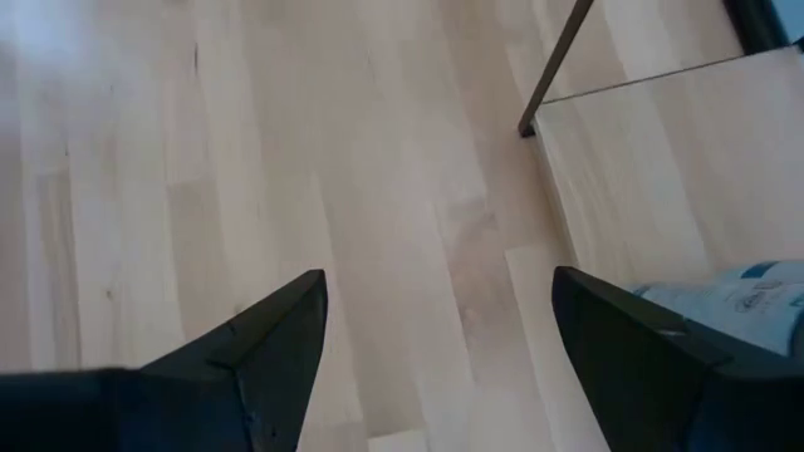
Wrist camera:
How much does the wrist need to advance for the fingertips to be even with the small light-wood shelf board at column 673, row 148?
0.20 m from the fingertips.
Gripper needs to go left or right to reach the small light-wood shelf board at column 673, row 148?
That's right.
